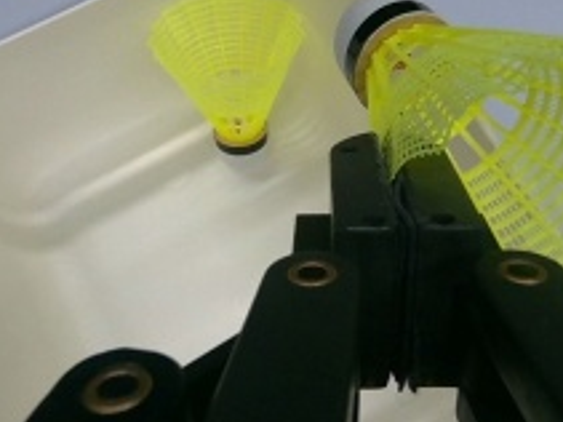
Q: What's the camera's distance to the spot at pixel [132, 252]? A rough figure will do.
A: 30 cm
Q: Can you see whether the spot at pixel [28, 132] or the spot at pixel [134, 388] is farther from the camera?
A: The spot at pixel [28, 132]
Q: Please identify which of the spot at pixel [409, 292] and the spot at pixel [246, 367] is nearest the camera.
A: The spot at pixel [246, 367]
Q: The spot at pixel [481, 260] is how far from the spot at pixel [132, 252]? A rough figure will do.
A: 25 cm
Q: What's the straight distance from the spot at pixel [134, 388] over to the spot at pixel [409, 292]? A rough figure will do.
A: 4 cm
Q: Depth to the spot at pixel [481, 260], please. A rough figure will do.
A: 8 cm
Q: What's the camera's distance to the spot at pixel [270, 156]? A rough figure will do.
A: 31 cm
